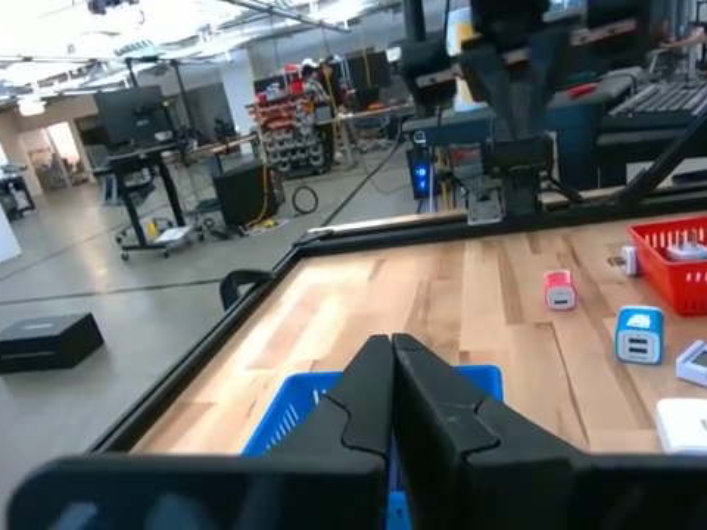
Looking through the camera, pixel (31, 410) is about 216 centimetres away.
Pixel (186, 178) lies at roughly 519 centimetres from the camera.
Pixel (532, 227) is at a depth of 70 centimetres.
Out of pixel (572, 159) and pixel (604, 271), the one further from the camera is pixel (572, 159).
